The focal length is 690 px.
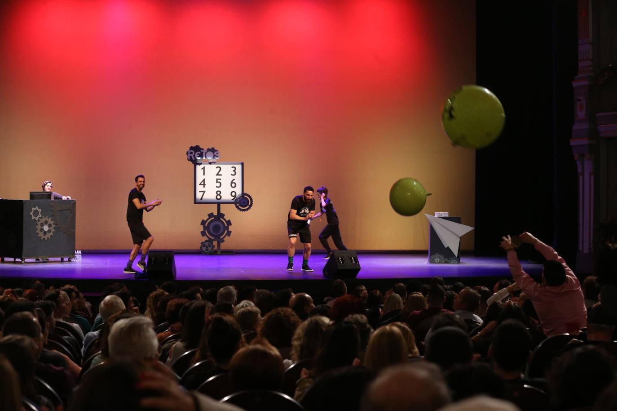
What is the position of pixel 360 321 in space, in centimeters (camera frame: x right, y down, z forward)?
(29, 66, 392)

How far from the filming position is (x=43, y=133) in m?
13.5

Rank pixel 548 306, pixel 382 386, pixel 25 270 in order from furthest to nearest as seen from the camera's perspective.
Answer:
1. pixel 25 270
2. pixel 548 306
3. pixel 382 386

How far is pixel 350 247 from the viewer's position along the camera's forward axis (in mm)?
13859

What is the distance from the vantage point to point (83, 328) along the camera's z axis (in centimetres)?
584

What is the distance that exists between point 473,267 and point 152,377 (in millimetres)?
10263

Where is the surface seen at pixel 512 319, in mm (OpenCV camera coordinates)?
(898, 502, 3059)

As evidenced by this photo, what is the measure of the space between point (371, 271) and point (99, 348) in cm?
676

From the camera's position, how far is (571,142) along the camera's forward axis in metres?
11.3

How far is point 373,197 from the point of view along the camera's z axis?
13.9 m

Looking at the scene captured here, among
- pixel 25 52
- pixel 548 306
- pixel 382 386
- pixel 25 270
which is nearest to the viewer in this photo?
pixel 382 386

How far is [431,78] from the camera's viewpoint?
1400 centimetres

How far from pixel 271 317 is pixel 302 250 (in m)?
9.78

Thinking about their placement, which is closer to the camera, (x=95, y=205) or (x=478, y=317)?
(x=478, y=317)

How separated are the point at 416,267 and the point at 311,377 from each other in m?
8.24

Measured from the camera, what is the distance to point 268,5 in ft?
45.1

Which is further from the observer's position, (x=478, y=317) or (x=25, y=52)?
(x=25, y=52)

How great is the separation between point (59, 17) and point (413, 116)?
7.22 metres

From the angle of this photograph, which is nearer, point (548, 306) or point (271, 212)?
point (548, 306)

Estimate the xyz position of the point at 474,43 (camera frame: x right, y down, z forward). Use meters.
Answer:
(3.37, -3.28, 14.08)

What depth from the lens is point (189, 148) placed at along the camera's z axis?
1277 cm

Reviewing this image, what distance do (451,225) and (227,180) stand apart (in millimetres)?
4091

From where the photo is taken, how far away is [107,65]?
13.5 metres
